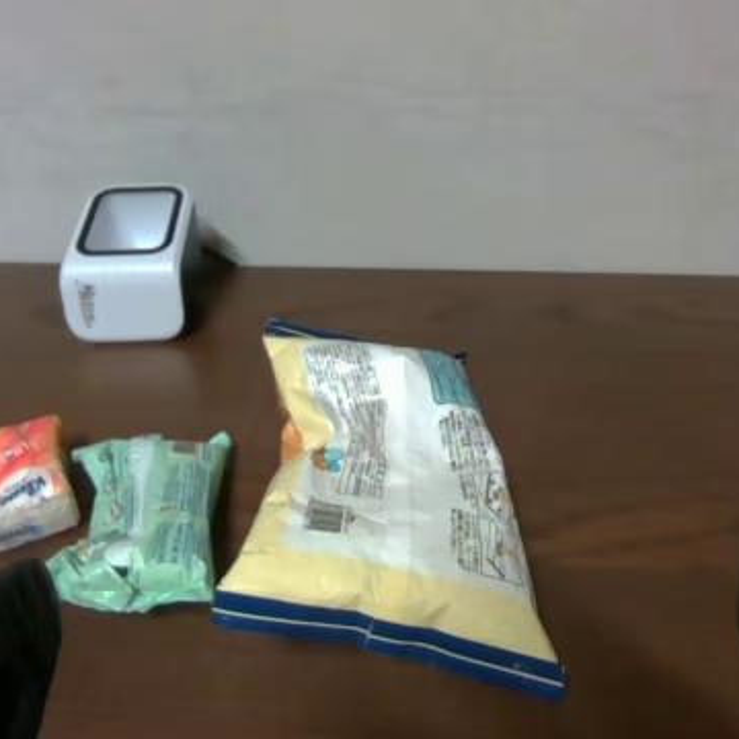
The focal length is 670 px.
| the green pack approach depth from the jaw tips | 14.4 cm |
| lateral correction for the green pack | Left |
| fingertips to the bag near [382, 561] along approach axis | 12.2 cm |
